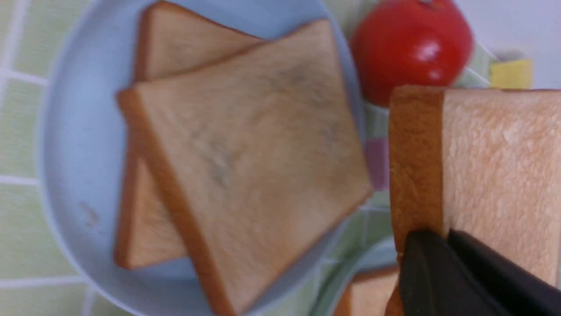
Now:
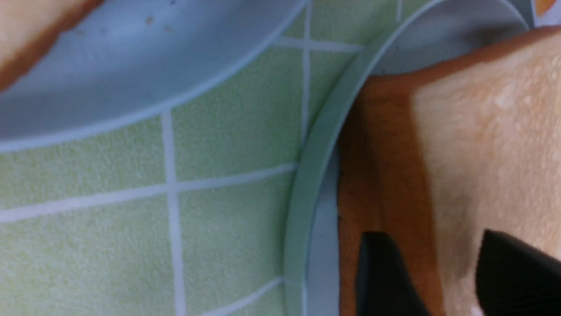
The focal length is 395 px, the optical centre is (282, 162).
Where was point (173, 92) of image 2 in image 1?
[270, 299]
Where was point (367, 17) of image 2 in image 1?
[341, 242]
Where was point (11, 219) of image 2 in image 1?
out of view
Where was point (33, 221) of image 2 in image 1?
out of view
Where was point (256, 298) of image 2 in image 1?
out of view
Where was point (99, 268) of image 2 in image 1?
out of view
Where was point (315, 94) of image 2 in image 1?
[316, 284]
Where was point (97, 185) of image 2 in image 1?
out of view
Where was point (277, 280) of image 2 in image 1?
out of view
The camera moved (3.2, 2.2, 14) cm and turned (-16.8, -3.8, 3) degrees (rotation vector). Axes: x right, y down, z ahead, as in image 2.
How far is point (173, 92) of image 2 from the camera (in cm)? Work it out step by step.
Match in image 1: (270, 299)
Lens distortion: small
Without the rotation = (270, 299) rotated by (16.8, 3.8, -3) degrees = (300, 178)
Parallax in x = 300 - 173 = 127 px
Pixels from centre = 300 - 282 = 18 px
Depth = (focal length * move right - pixels from centre * move ahead) / parallax = (395 * 3.2 - 18 * 14) / 127 = (1264 - 252) / 127 = 1012 / 127 = 8.0 cm
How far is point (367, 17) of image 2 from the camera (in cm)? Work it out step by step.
Match in image 1: (341, 242)
Lens distortion: small
Without the rotation = (341, 242) rotated by (16.8, 3.8, -3) degrees = (368, 121)
Parallax in y = 121 - 17 = 104 px
Pixels from centre = 121 - 162 = -41 px
Depth = (focal length * move down - pixels from centre * move ahead) / parallax = (395 * 2.2 - (-41) * 14) / 104 = (869 - (-574)) / 104 = 1443 / 104 = 13.9 cm
